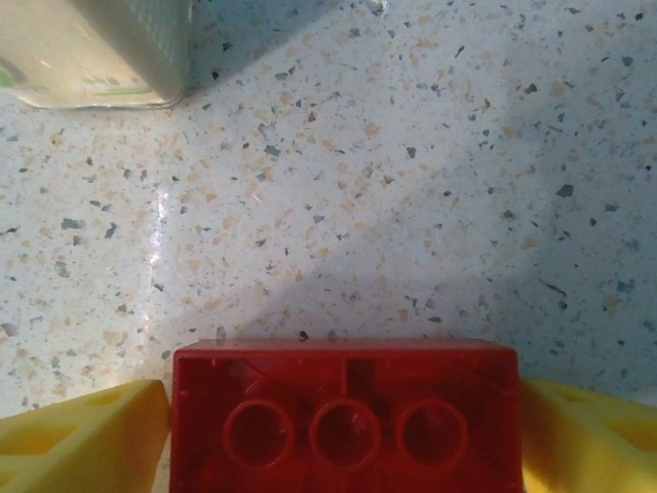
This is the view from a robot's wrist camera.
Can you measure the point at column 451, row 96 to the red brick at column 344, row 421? 8.2 cm
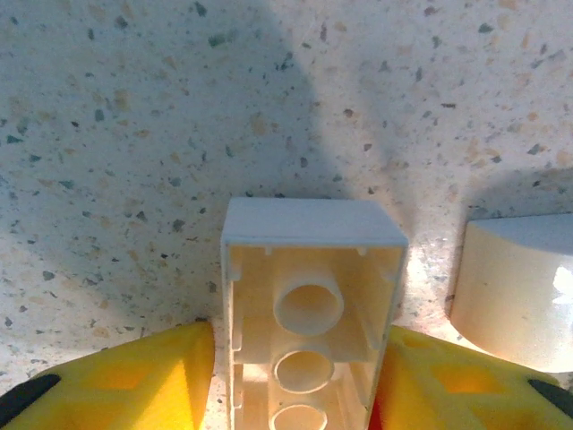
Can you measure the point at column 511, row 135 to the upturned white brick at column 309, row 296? 5.7 cm
